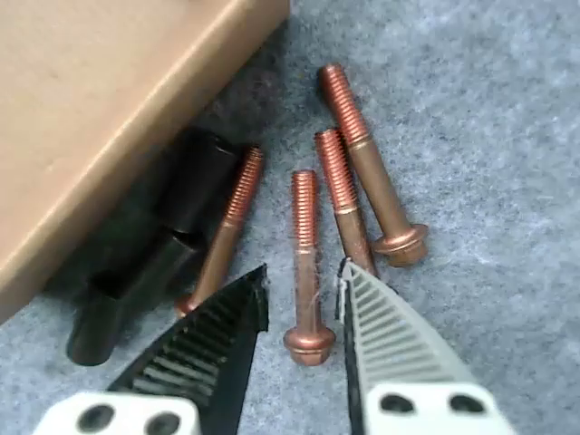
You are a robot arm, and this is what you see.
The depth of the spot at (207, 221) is 6.0 inches.
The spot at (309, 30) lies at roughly 5.5 inches from the camera.
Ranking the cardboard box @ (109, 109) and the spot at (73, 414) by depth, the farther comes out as the cardboard box @ (109, 109).
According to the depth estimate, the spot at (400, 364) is 3.4 inches from the camera.
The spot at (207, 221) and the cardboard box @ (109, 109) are 2.1 inches apart.
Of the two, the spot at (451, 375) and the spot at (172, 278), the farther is the spot at (172, 278).
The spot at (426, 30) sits 5.3 inches from the camera.
